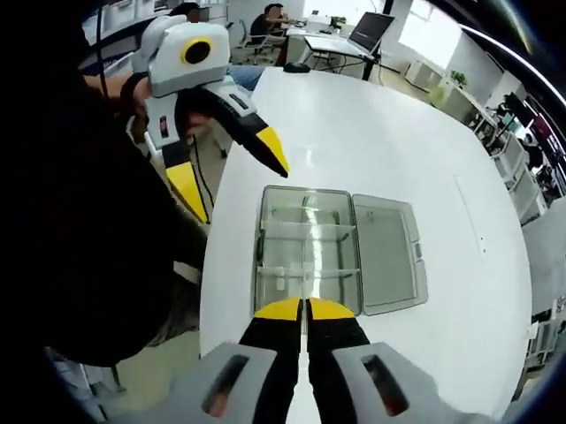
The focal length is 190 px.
### From the surface at column 256, row 199, how far is the surface at column 424, row 281?
A) 759 millimetres
B) 466 millimetres
C) 286 millimetres
C)

### The surface at column 344, row 102 — depth?
A) 464 millimetres
B) 213 millimetres
A)

### Identify the one closer to the camera: the surface at column 424, row 281 or the surface at column 323, row 60.
A) the surface at column 424, row 281
B) the surface at column 323, row 60
A)

